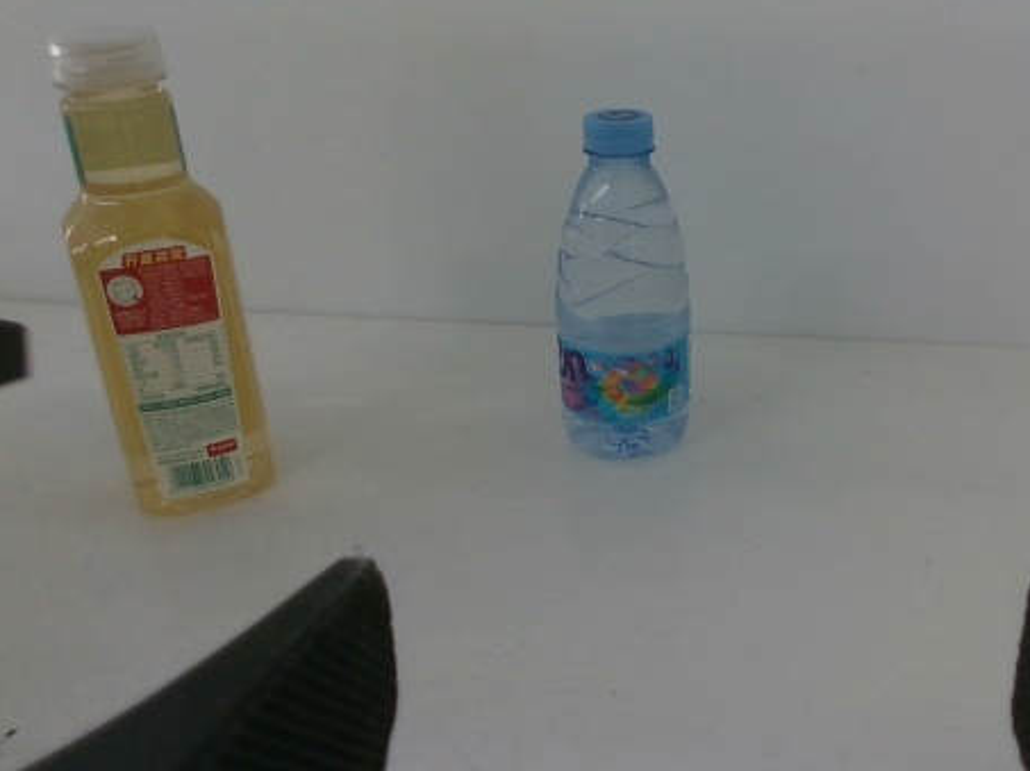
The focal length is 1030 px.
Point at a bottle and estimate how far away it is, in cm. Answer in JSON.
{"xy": [144, 233], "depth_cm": 40.9}
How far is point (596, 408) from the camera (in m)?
0.489
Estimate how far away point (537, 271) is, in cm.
65.2
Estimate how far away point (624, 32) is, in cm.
57.3
